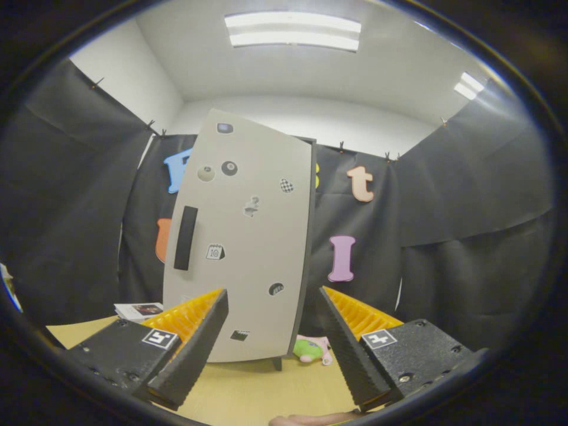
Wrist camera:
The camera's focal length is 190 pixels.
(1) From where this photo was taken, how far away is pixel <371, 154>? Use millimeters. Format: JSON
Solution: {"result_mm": 1280}
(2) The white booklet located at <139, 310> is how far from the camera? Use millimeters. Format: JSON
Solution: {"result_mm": 522}
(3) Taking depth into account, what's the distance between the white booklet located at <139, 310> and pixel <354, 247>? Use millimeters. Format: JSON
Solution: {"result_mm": 1177}
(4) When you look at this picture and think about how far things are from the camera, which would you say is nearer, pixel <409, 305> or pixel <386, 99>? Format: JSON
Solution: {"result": "pixel <409, 305>"}
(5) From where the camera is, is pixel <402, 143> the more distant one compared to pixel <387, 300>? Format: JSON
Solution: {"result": true}
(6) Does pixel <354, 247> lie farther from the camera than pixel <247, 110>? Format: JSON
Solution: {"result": false}
